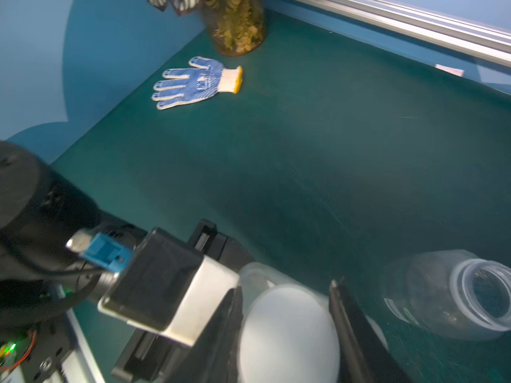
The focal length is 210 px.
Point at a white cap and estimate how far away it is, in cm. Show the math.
Pixel: (287, 331)
Opposite edges: (240, 333), (336, 333)
Size in the image = 336 - 240 = 96 px
True size ≈ 3.4 cm
Distance = focal length × true size / size in the image = 210 × 3.4 / 96 = 7.4 cm
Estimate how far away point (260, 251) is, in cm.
33.7
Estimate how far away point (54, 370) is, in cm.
30.7
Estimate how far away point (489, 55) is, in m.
0.34
